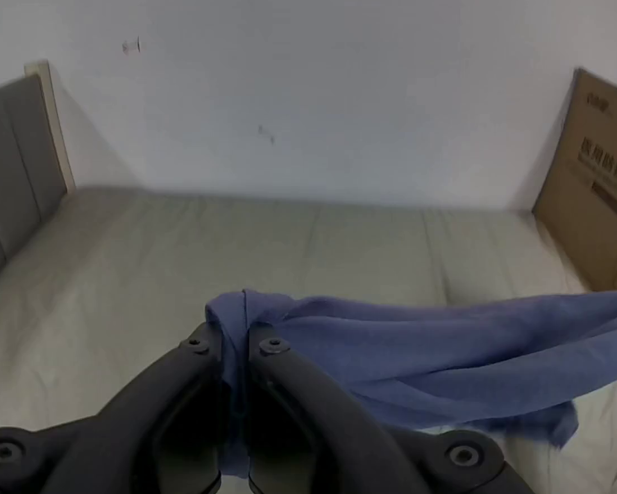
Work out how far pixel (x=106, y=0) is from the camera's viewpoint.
Looks like 46.1 cm.
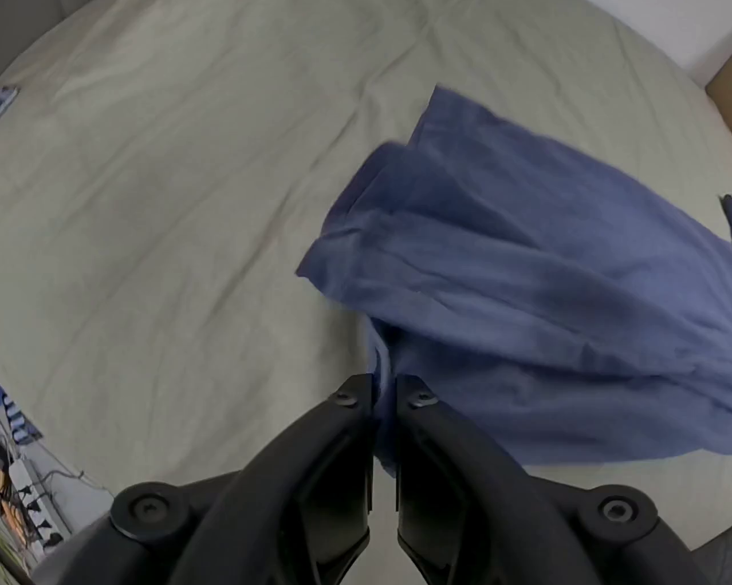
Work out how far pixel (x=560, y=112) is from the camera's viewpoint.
Looks like 23.3 cm.
